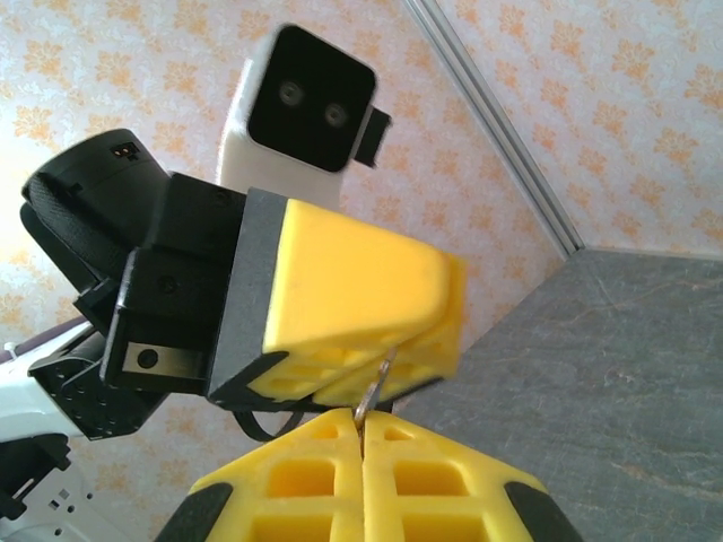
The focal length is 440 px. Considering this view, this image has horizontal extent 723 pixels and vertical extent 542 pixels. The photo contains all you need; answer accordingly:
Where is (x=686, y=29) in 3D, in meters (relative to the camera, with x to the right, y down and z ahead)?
(0.336, -0.249, 0.460)

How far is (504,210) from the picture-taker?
846 millimetres

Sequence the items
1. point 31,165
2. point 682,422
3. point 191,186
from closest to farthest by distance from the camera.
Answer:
point 191,186 → point 682,422 → point 31,165

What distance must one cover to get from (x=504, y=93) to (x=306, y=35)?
0.702m

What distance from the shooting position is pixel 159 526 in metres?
0.744

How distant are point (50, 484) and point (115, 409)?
0.790 ft

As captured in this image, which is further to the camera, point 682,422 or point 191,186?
point 682,422

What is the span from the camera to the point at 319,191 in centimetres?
16.9

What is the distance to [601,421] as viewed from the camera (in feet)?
1.607

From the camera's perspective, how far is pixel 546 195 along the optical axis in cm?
83.4

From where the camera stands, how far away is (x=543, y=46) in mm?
626

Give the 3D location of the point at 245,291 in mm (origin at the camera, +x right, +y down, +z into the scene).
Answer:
(-29, 6, 105)

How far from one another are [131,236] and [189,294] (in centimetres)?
8.0

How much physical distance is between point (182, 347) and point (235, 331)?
0.146ft

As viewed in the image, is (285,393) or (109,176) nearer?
(285,393)

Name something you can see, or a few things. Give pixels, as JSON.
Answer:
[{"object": "key", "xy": [375, 391]}]

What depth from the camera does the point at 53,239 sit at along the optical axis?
0.212 meters

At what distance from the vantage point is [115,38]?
0.659m
